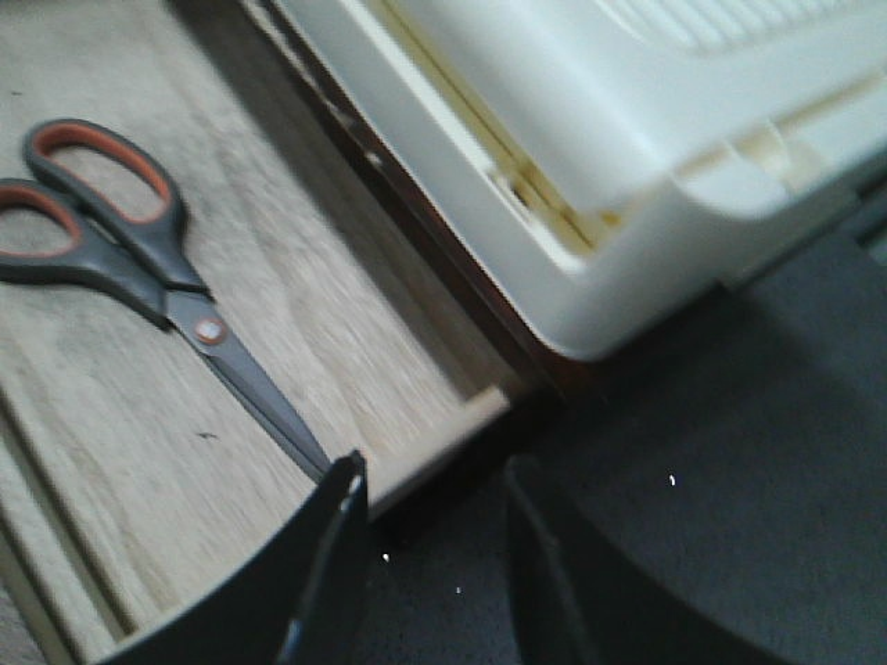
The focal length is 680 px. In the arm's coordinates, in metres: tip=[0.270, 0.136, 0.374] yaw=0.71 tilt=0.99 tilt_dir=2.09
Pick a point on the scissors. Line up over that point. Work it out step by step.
Scissors: pixel (146, 270)
Going straight down, the gripper lands at: (347, 643)
Error right in the image ≈ -0.087 m
Error up in the image ≈ 0.130 m
Image right, in the arm's axes = (cos(yaw), sin(yaw)) = (cos(0.71), sin(0.71)) = (0.758, 0.652)
Image up, in the arm's axes = (-sin(yaw), cos(yaw)) = (-0.652, 0.758)
Move = error right × image right + error up × image up = -0.087 × (0.758, 0.652) + 0.130 × (-0.652, 0.758) = (-0.151, 0.042) m
Target = tip + move = (0.270, 0.136) + (-0.151, 0.042) = (0.119, 0.178) m
Distance to move = √((-0.151)² + 0.042²) = 0.157 m
Lined up before the move (within 0.02 m)? 0.157 ≥ 0.02, so no
